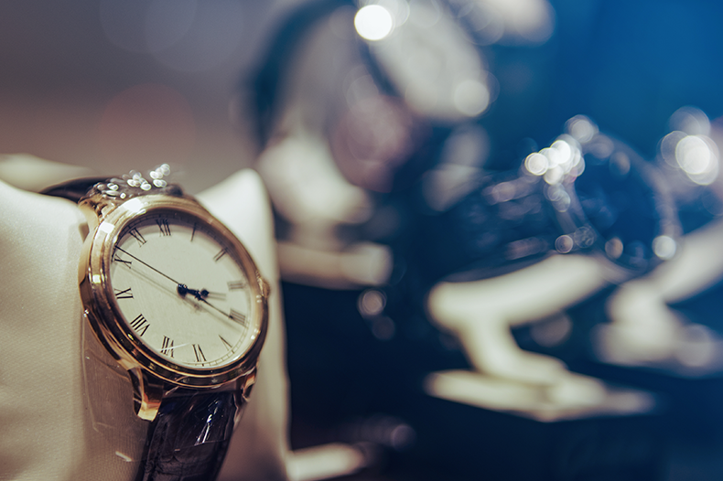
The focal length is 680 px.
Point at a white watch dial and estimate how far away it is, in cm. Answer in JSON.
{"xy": [182, 289], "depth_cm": 13.1}
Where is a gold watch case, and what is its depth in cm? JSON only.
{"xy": [121, 327], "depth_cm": 11.9}
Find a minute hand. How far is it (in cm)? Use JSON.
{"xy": [149, 266], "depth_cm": 12.9}
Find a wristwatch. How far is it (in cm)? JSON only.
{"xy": [170, 329], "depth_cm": 12.7}
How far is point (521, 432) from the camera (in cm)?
17.6
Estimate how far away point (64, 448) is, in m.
0.122
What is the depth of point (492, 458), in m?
0.183
